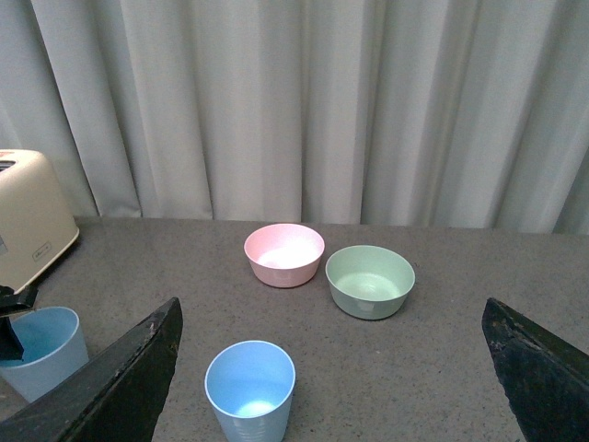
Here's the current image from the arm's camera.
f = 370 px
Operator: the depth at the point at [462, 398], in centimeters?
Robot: 38.1 centimeters
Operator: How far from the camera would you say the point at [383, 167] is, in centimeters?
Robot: 67.1 centimeters
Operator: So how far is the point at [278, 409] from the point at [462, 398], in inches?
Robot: 8.3 inches
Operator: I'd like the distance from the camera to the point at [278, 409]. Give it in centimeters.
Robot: 29.2 centimeters
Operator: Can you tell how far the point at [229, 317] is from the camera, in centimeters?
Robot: 48.5 centimeters
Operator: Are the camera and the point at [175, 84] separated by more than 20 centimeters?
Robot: yes
